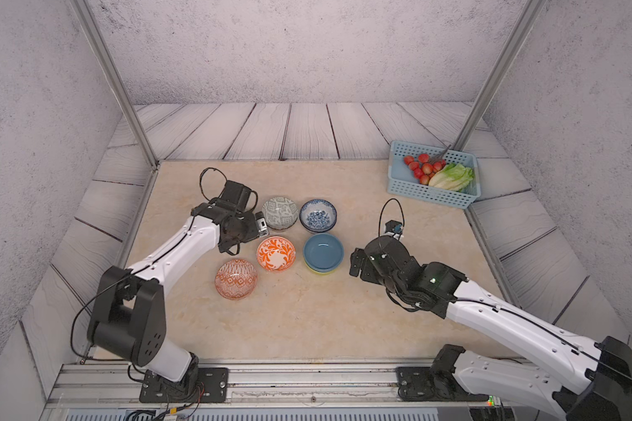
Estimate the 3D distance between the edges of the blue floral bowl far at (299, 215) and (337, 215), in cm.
12.2
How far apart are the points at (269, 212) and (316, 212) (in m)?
0.15
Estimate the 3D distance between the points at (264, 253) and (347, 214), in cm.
32.9
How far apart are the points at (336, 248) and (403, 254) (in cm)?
34.4
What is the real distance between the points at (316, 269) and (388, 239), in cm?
32.6
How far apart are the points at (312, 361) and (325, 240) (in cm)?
31.8
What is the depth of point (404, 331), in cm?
82.8
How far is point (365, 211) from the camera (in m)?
1.08
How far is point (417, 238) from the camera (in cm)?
101.1
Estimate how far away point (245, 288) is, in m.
0.90
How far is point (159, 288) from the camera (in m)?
0.45
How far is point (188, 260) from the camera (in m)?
0.54
